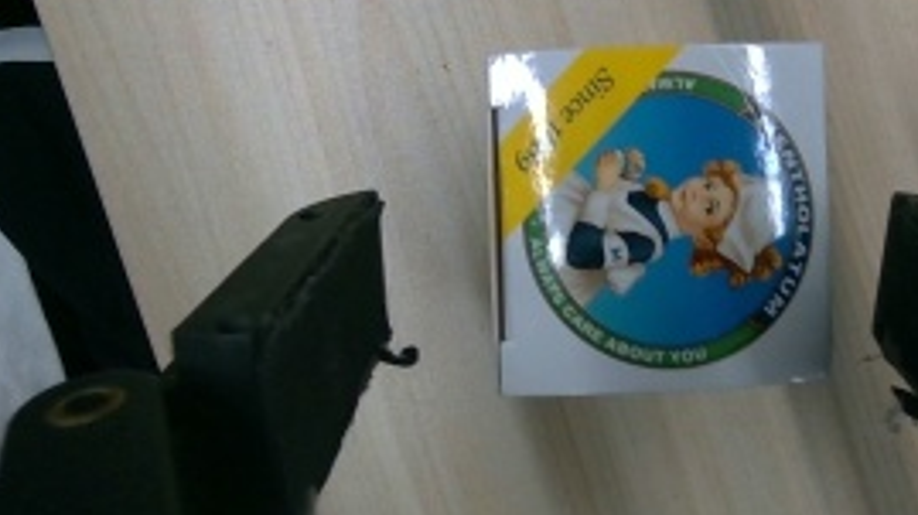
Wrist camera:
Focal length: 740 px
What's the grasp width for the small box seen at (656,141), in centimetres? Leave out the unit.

5.1

